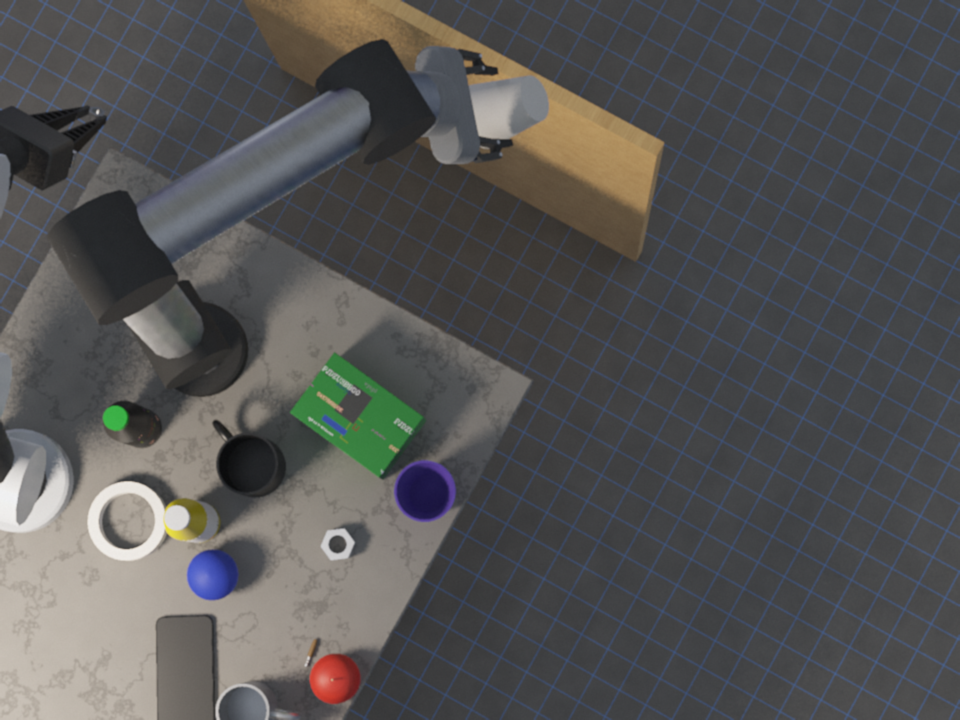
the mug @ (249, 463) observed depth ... 2.83 meters
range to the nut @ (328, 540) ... 2.80 meters
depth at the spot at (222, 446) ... 2.76 meters
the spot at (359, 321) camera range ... 2.85 meters
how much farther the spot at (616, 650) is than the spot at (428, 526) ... 0.63 meters
